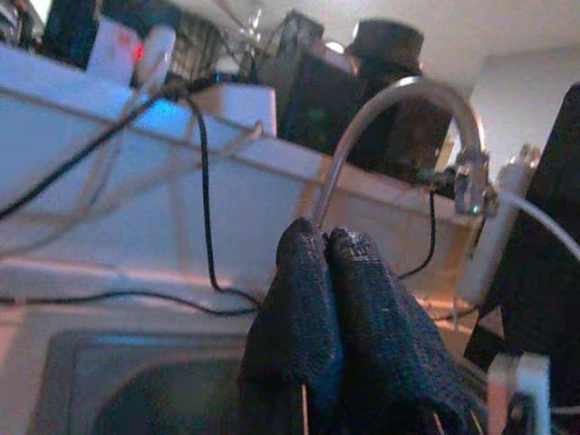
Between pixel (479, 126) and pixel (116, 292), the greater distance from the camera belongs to pixel (116, 292).
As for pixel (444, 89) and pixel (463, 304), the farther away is pixel (463, 304).
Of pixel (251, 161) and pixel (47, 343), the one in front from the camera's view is pixel (47, 343).
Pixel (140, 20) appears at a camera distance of 0.392 m.
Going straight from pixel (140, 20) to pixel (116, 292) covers 0.303 m.
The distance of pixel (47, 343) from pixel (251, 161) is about 0.273 m.
